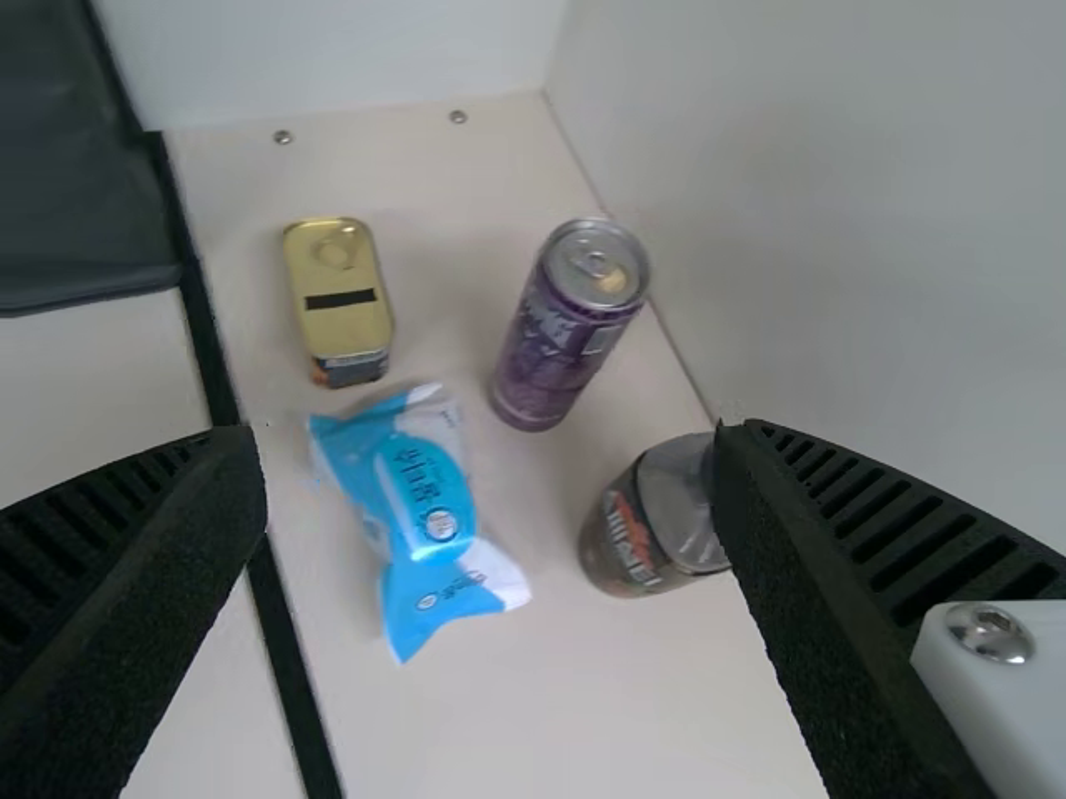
The purple can measures 5.3 centimeters across.
The camera depth at the blue packet is 35.1 centimeters.
